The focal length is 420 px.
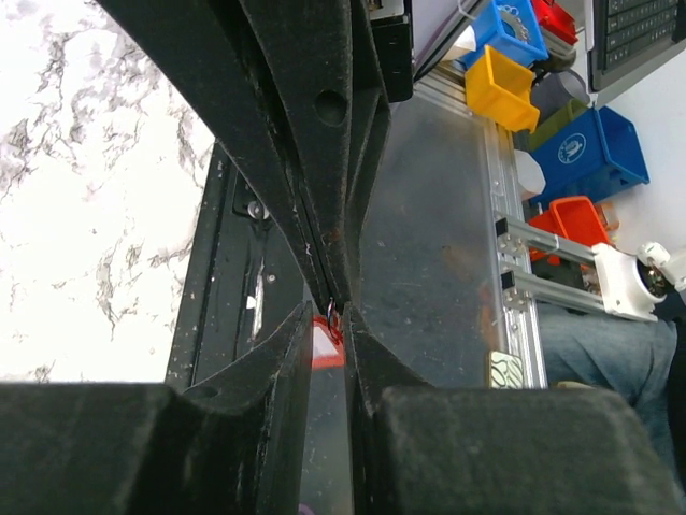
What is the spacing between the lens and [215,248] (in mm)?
540

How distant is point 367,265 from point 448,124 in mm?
403

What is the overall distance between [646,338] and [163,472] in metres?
1.040

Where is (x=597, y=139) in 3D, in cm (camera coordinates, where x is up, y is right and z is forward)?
(57.2, 123.0, 201.4)

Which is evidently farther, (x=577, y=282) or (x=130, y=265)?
(x=577, y=282)

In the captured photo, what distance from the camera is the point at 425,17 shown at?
0.713m

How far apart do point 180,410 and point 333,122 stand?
0.083m

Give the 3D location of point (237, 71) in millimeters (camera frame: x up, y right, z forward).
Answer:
(42, -24, 94)

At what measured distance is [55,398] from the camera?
0.034 metres

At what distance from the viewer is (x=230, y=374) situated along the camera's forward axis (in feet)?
0.282

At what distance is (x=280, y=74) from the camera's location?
0.095 m

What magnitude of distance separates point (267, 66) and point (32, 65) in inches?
22.67

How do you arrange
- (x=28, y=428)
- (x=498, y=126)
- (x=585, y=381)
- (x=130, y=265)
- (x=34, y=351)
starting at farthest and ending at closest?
1. (x=498, y=126)
2. (x=585, y=381)
3. (x=130, y=265)
4. (x=34, y=351)
5. (x=28, y=428)

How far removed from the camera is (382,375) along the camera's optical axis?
0.085 m

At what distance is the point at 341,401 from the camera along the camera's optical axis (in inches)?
21.42

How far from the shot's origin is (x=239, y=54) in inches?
3.63

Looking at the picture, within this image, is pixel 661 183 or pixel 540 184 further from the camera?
pixel 661 183

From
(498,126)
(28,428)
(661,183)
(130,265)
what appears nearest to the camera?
(28,428)

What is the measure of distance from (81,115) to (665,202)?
2.401 m

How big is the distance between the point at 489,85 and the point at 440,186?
10.34 inches

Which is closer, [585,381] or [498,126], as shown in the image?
[585,381]

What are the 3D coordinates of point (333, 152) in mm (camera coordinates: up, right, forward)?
(28, -2, 111)

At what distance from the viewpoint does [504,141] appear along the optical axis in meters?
0.931
